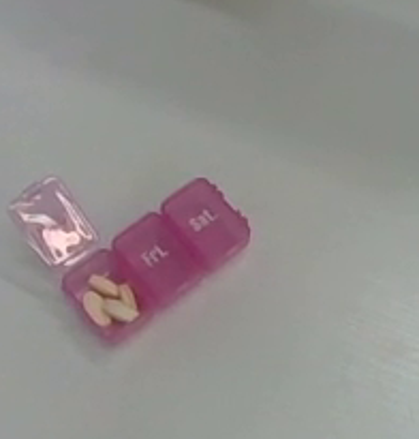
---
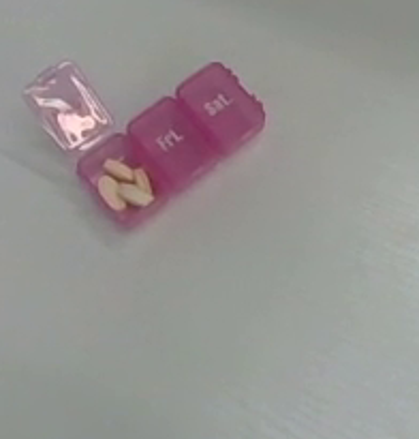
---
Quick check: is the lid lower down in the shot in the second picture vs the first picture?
No

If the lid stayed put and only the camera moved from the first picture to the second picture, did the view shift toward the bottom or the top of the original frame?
The bottom

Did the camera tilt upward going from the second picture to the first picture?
Yes

